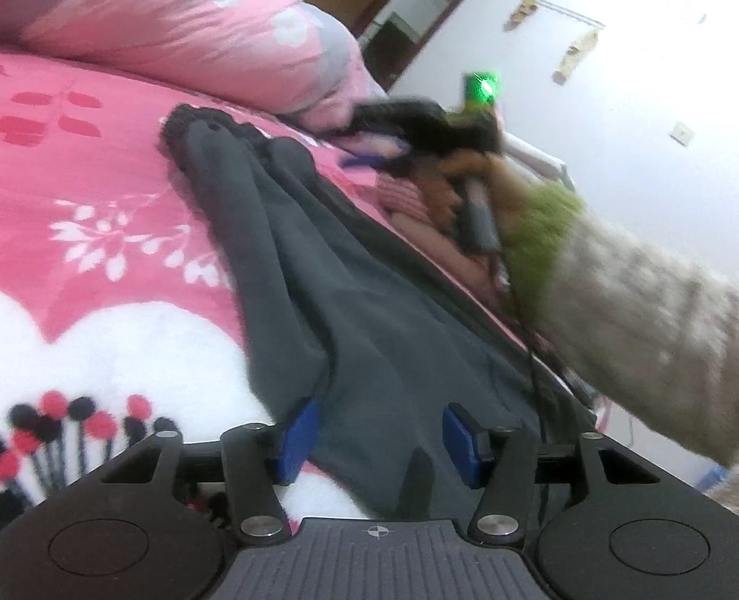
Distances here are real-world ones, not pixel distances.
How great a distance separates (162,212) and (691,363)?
1.314 ft

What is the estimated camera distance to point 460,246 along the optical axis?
0.349 metres

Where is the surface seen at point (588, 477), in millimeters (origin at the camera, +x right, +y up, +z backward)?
(47, -38, -71)

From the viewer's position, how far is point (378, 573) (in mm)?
52

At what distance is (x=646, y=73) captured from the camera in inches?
46.19

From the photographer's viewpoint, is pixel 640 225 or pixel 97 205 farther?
pixel 640 225

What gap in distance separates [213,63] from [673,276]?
67.7 cm

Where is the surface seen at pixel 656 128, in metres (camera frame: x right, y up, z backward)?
(1.104, 0.683, -1.152)

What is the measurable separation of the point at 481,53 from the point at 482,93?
180.6 centimetres

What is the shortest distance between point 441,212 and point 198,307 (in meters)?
0.241

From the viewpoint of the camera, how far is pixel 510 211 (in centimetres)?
33.4

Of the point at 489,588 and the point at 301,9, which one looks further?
the point at 301,9

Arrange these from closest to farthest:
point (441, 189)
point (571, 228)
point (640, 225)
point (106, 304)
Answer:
point (106, 304), point (571, 228), point (441, 189), point (640, 225)

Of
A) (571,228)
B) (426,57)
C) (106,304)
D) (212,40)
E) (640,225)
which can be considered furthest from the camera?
(426,57)

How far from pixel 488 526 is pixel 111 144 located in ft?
1.237

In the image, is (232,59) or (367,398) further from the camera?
(232,59)

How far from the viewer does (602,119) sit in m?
1.304

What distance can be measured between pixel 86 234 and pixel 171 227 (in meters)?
0.063

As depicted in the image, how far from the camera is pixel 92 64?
396 mm

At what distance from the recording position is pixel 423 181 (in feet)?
1.219

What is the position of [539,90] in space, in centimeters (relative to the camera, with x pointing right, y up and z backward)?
(75.0, 94.5, -149.3)

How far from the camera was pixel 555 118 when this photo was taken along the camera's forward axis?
1.437 m

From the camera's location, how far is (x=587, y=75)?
1.349m
